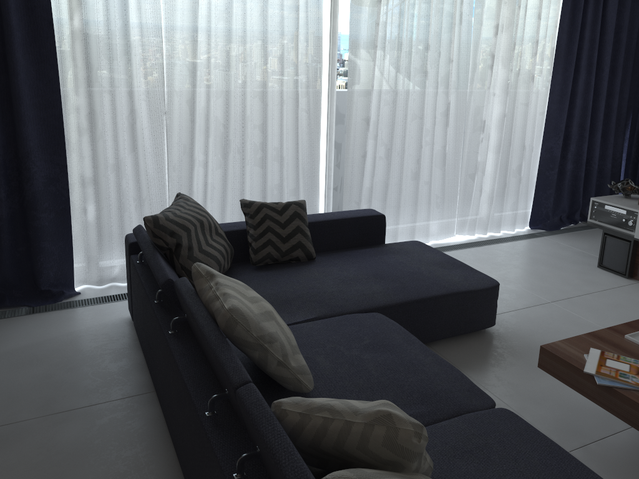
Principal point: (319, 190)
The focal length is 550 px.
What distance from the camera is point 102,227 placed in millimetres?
3492

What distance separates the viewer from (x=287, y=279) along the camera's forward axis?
2.92 m

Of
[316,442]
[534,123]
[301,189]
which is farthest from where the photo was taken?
[534,123]

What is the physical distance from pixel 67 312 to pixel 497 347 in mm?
2447

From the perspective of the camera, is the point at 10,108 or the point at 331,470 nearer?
the point at 331,470

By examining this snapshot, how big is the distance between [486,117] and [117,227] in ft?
9.99

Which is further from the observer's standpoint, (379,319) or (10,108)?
(10,108)

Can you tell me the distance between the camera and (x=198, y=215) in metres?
2.84

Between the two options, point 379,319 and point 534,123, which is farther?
point 534,123

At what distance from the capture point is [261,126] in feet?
12.5

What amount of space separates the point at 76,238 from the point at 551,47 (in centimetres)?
406

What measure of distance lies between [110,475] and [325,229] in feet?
6.09

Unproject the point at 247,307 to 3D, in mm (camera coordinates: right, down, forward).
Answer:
(-240, 390, 1837)

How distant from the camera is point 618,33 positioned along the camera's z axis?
16.7 ft

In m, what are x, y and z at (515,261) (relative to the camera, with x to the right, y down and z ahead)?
(1.52, 0.55, 4.28)

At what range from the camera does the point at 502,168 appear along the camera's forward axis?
484 cm

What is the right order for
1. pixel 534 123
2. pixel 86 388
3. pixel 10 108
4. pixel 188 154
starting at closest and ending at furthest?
pixel 86 388 → pixel 10 108 → pixel 188 154 → pixel 534 123

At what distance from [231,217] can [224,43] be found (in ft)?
3.92

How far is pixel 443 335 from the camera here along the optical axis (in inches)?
116

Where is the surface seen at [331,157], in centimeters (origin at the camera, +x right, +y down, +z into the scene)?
(9, -25, 420)

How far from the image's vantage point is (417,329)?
2.86 meters

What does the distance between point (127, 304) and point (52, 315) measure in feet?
1.36

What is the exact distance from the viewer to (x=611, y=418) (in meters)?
2.38
